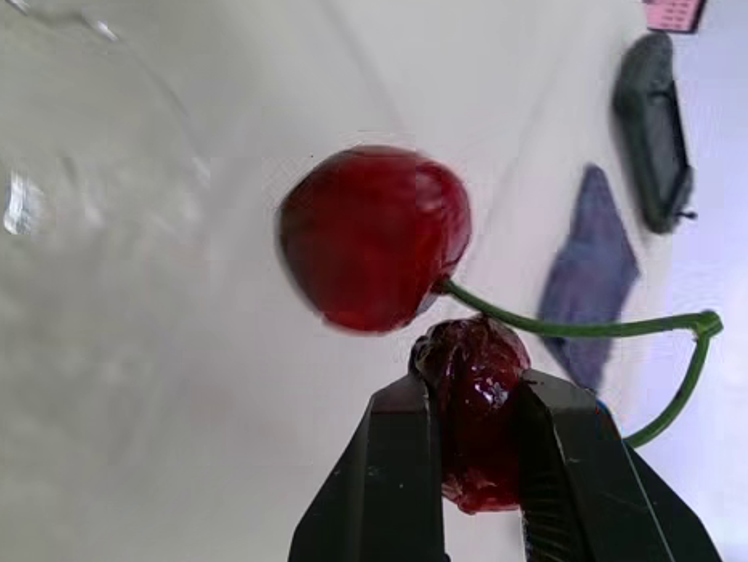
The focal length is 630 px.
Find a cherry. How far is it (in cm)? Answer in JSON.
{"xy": [374, 225], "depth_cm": 9.7}
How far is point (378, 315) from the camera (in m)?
0.104
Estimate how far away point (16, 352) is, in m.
0.189
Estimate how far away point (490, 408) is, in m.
0.090
